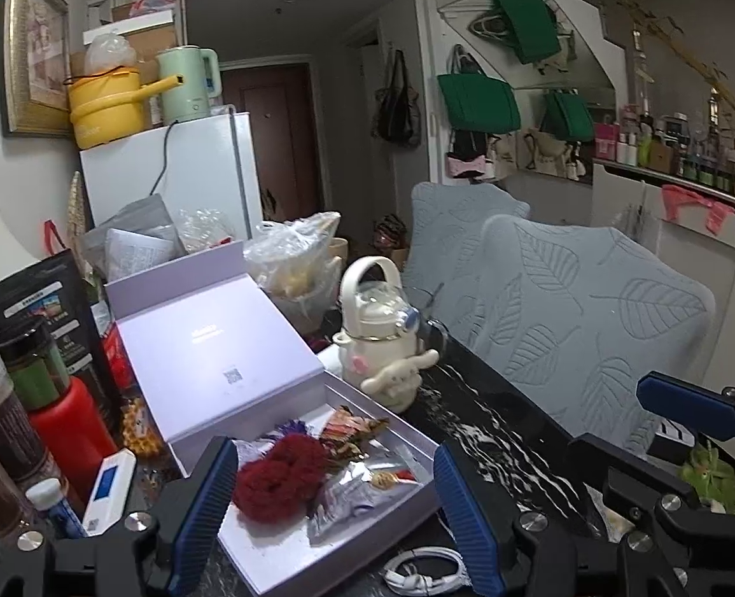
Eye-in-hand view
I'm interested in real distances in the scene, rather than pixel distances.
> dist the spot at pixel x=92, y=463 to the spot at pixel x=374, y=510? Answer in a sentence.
The real-world distance between the spot at pixel x=92, y=463 and the spot at pixel x=374, y=510 is approximately 302 mm.
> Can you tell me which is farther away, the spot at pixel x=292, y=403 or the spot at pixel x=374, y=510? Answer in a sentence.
For the spot at pixel x=292, y=403 versus the spot at pixel x=374, y=510, the deeper object is the spot at pixel x=292, y=403.
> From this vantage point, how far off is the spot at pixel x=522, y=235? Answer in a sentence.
Along the camera's viewing axis, the spot at pixel x=522, y=235 is 656 mm out.
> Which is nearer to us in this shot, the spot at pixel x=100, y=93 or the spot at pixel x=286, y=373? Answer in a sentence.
Out of the spot at pixel x=100, y=93 and the spot at pixel x=286, y=373, closest to the camera is the spot at pixel x=286, y=373.
